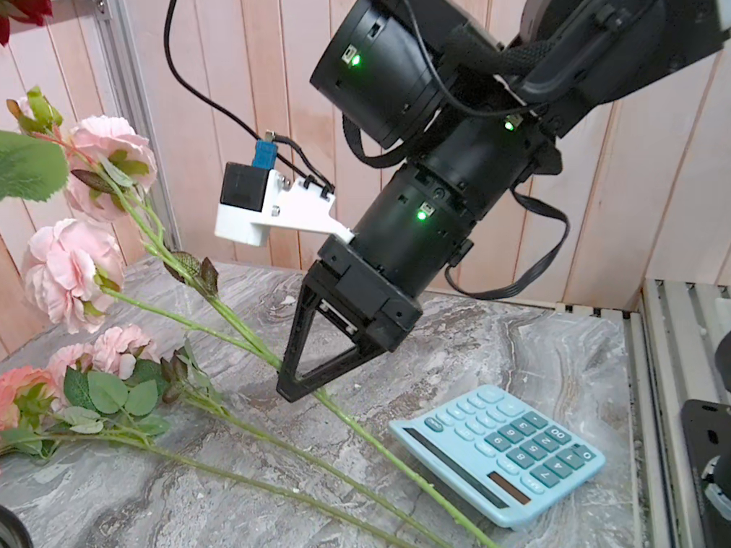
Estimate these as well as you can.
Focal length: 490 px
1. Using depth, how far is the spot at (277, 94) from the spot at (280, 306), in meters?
0.277 meters
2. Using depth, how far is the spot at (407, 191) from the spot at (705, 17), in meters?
0.133 meters
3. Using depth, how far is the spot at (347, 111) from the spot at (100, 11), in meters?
0.597 meters
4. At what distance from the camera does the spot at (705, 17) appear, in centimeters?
24.9 centimeters
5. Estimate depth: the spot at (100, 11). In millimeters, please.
677 millimeters
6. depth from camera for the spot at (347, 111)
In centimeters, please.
28.5 centimeters
